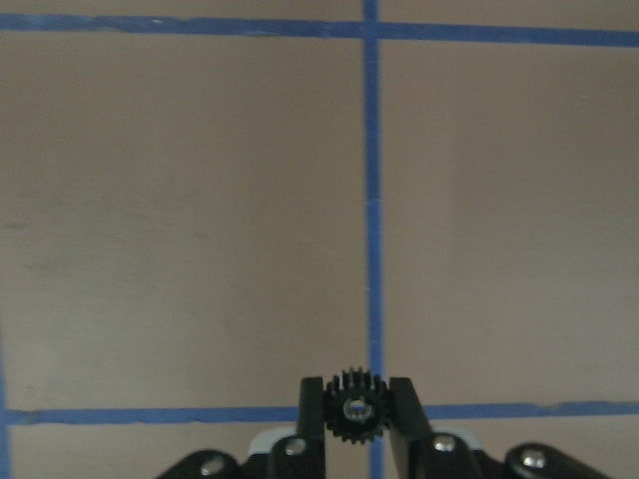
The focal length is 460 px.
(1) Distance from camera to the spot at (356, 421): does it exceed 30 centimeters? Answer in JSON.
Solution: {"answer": false}
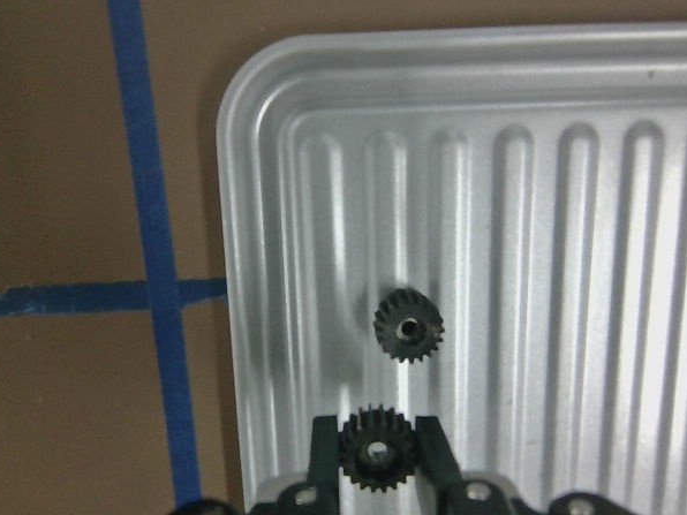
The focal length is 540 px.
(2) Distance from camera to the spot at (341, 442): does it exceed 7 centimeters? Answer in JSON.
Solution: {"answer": true}
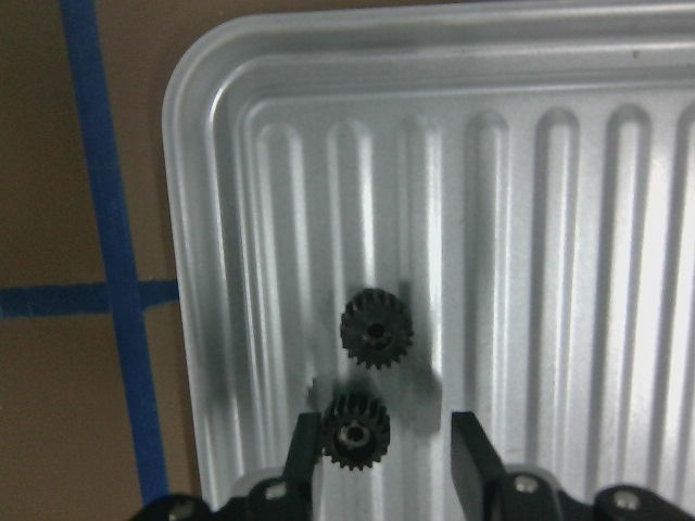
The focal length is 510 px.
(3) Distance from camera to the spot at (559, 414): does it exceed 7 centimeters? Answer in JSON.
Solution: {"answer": true}
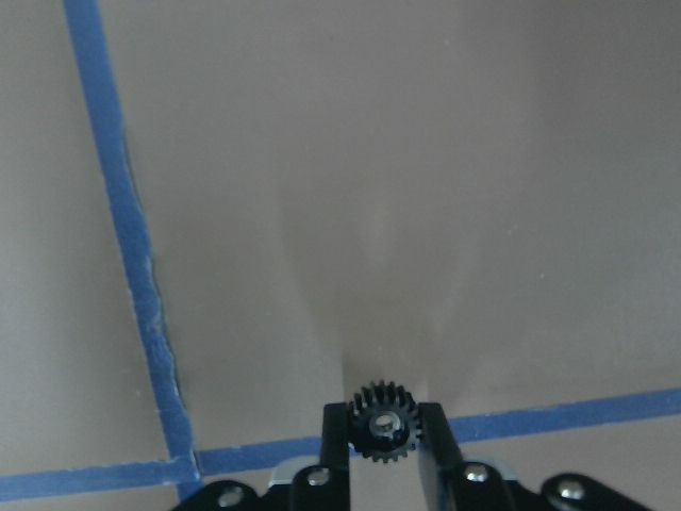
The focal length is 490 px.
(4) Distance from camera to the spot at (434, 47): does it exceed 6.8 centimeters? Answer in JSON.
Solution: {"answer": true}
